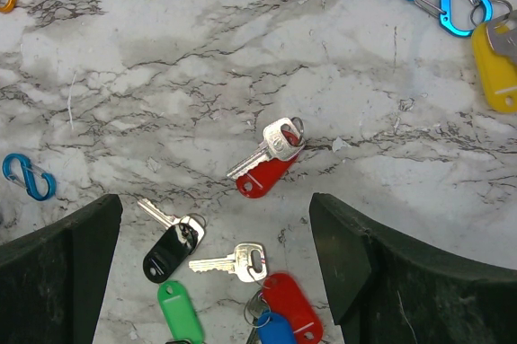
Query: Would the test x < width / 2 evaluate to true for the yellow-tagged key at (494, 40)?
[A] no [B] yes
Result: A
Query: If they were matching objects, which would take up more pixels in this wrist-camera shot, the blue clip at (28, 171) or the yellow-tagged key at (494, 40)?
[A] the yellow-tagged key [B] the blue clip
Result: A
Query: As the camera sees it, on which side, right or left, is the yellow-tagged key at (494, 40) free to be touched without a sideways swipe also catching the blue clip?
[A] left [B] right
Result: B
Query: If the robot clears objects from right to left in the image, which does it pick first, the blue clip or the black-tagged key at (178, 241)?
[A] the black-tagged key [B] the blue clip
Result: A
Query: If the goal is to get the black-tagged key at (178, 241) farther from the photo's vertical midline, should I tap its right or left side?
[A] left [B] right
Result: B
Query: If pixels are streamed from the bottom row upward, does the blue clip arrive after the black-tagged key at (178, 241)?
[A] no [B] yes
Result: B
